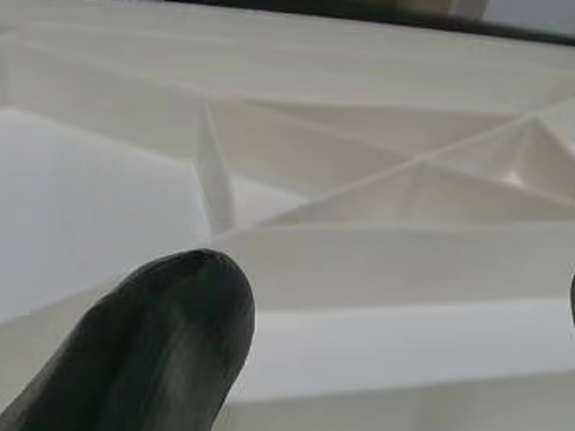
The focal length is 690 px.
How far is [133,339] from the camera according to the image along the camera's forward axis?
0.07m

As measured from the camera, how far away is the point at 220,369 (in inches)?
3.53

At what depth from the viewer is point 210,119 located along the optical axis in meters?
0.29

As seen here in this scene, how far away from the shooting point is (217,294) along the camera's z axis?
92mm

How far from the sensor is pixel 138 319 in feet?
0.24

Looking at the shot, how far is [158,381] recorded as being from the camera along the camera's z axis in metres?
0.07

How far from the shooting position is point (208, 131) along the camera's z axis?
28.6 centimetres

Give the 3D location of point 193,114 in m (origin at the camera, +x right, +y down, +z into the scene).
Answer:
(-0.039, -0.042, 0.292)

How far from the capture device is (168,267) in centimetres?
9.3

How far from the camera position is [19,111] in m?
0.32

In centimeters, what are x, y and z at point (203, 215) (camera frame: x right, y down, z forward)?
(-3.1, 0.0, 26.4)
